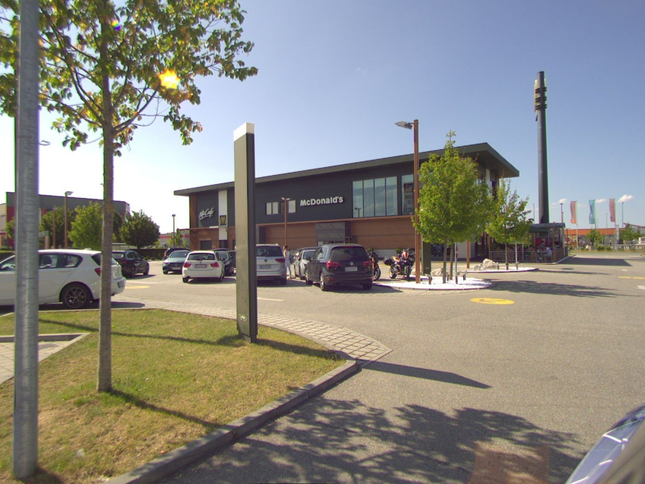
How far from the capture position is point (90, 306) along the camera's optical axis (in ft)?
32.6

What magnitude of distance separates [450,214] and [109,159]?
12.3 m

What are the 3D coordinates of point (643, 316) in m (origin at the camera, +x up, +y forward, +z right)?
(-1.45, 8.71, 6.57)

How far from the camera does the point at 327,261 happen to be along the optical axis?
13.4 meters

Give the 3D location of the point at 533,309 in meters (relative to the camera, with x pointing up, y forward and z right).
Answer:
(-1.46, 9.38, 4.74)

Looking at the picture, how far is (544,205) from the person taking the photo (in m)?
45.9

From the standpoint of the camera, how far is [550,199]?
1804 inches

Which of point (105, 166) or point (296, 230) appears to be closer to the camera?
point (105, 166)

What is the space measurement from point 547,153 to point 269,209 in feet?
104

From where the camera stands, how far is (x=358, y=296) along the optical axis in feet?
38.7

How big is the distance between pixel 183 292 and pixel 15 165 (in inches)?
257

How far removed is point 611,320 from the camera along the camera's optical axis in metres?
8.18

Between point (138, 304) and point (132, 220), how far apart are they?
48.0 meters

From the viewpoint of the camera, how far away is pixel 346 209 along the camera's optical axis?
41.6 m

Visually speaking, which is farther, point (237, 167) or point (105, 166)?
point (237, 167)

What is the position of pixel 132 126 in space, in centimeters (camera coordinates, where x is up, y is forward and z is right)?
(123, 427, -210)

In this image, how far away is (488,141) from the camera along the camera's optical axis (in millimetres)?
32520

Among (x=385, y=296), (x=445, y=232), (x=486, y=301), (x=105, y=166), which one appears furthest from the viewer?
(x=445, y=232)

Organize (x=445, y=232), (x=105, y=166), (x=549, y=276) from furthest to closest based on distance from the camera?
(x=549, y=276), (x=445, y=232), (x=105, y=166)

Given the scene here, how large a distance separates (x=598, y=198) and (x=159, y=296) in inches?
3583

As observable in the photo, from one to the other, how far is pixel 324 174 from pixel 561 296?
32299 millimetres

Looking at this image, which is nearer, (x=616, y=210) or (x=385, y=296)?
(x=385, y=296)

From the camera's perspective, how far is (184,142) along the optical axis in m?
4.64
